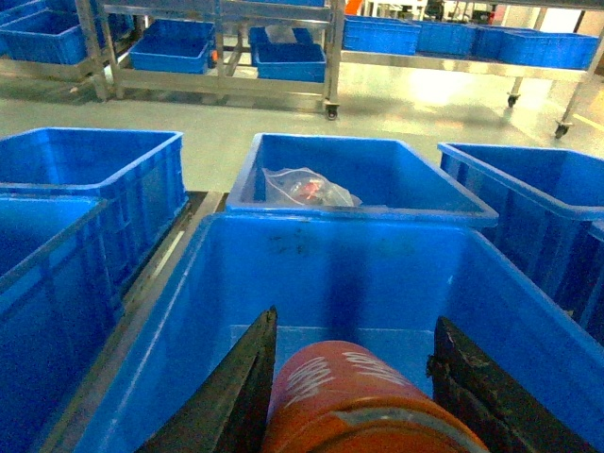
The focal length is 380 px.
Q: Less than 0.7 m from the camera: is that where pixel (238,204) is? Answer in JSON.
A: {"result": true}
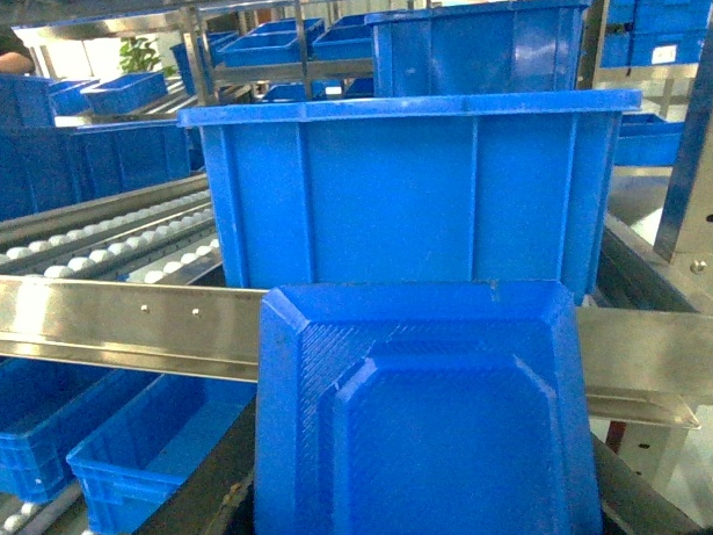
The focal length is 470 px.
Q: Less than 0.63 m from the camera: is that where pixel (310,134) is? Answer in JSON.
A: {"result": true}
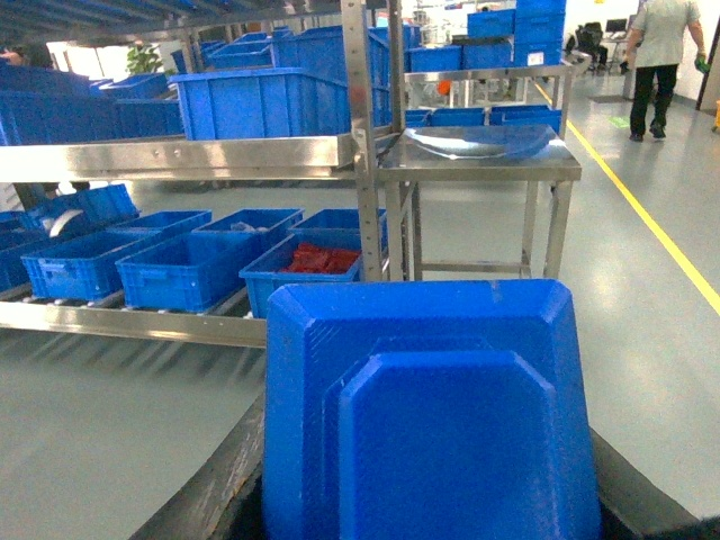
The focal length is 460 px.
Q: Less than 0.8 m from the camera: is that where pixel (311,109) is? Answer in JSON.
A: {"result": false}
